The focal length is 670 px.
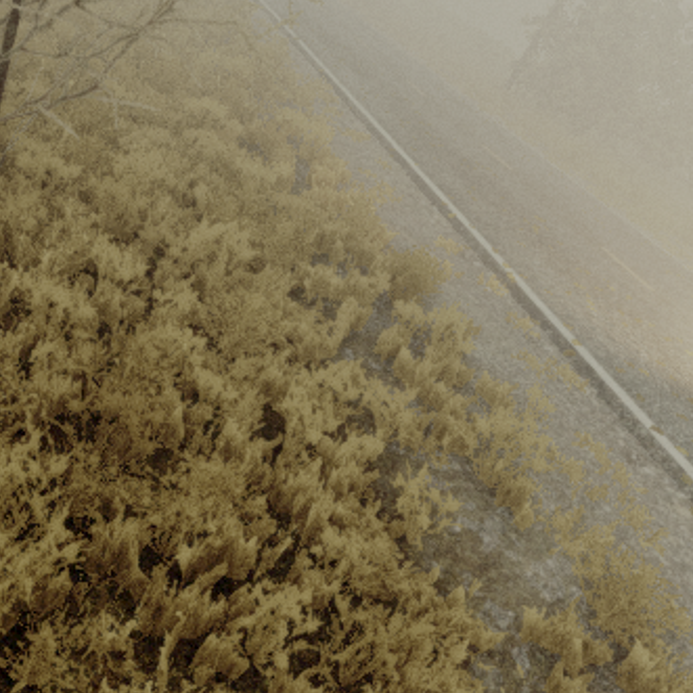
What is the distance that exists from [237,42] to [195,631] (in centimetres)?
1260

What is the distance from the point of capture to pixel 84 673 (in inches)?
144

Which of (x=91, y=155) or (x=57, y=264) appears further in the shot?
(x=91, y=155)

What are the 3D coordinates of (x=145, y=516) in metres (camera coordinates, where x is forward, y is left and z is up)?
(4.34, 1.25, -1.00)

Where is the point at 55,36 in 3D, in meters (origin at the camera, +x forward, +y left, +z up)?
(10.18, 4.73, 5.06)

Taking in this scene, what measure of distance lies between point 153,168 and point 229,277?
167 cm

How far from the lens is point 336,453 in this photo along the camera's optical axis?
5259 mm

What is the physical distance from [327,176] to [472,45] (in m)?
33.5

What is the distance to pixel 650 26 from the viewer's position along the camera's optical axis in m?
26.6

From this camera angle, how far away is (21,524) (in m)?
3.71

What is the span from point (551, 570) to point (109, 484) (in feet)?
11.1

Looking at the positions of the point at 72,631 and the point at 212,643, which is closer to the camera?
the point at 72,631

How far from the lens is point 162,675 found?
3721 millimetres

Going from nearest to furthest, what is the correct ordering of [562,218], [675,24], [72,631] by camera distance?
1. [72,631]
2. [562,218]
3. [675,24]

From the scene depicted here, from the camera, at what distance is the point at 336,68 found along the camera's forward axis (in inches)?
688

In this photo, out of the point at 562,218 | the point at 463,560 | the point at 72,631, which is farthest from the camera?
the point at 562,218

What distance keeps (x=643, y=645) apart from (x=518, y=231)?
7930 millimetres

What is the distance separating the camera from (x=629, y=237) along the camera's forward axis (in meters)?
15.2

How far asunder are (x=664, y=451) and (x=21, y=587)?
6608mm

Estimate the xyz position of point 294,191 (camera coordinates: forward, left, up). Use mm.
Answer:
(9551, 768, 2316)

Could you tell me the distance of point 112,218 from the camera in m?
6.57

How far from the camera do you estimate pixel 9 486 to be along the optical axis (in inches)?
145

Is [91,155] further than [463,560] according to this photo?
Yes
